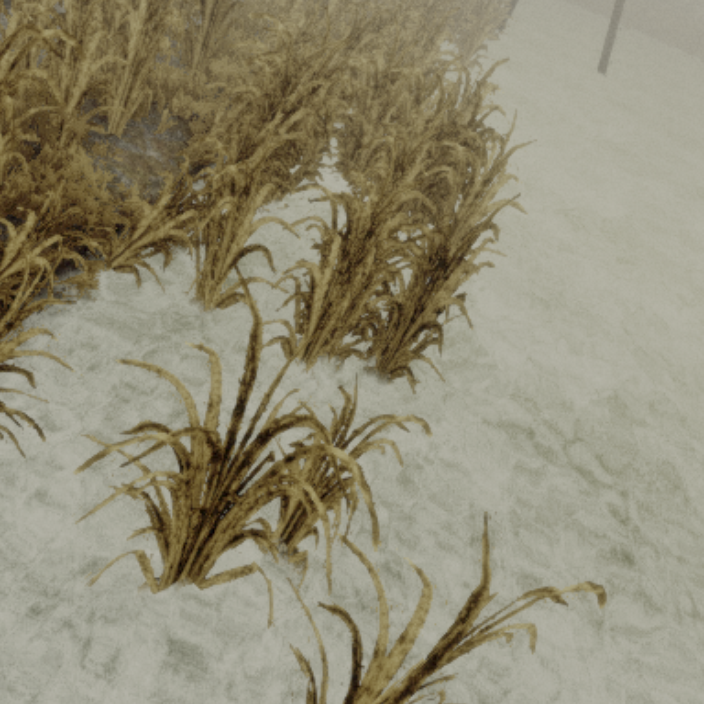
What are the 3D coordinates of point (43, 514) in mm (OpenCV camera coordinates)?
(-1725, 886, 3214)

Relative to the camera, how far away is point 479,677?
145 inches

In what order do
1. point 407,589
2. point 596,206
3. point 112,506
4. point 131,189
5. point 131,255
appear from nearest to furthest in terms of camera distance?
point 112,506 < point 407,589 < point 131,255 < point 131,189 < point 596,206

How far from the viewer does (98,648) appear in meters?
2.92

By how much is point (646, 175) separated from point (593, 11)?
34.2 metres

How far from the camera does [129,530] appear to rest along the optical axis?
3358 millimetres

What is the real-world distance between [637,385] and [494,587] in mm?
3494

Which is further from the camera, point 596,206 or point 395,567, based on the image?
point 596,206

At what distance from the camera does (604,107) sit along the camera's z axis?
17915 millimetres

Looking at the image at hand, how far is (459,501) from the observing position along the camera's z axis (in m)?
4.53

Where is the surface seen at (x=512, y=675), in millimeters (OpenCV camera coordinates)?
(881, 1815, 3774)

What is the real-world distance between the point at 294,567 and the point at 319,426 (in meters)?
1.89

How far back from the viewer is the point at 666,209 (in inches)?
475

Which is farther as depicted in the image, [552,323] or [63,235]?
[552,323]

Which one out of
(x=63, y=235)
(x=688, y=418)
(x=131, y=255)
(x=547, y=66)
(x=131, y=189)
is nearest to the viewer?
(x=63, y=235)

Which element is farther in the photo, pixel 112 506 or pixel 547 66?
pixel 547 66

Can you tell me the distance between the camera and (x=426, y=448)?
4.77 metres

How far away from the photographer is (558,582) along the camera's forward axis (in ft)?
14.4

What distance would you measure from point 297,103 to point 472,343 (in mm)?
2891

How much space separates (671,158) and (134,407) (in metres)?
16.2

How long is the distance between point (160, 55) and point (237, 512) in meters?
6.95

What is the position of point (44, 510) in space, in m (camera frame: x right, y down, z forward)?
(-1.73, 0.87, 3.23)
